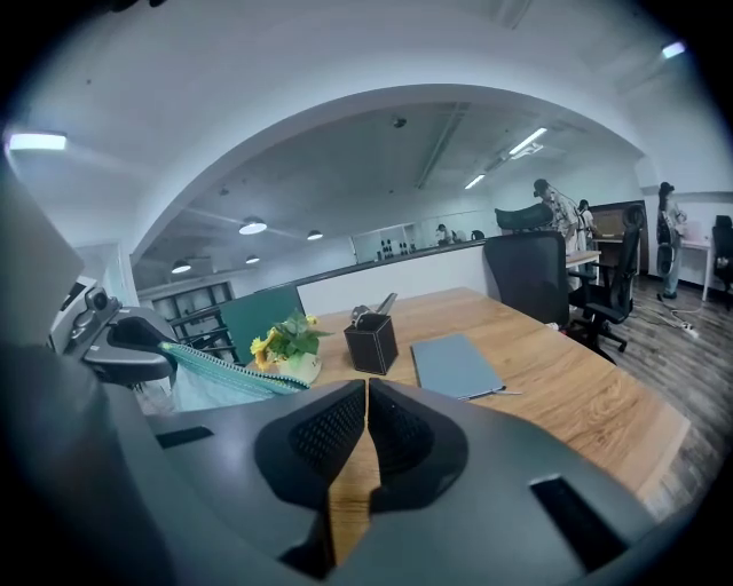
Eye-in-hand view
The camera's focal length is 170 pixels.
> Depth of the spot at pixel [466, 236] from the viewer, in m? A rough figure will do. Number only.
4.8
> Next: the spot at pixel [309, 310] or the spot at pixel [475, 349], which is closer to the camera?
spot at pixel [475, 349]
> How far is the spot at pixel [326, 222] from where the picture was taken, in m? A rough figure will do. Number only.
4.8
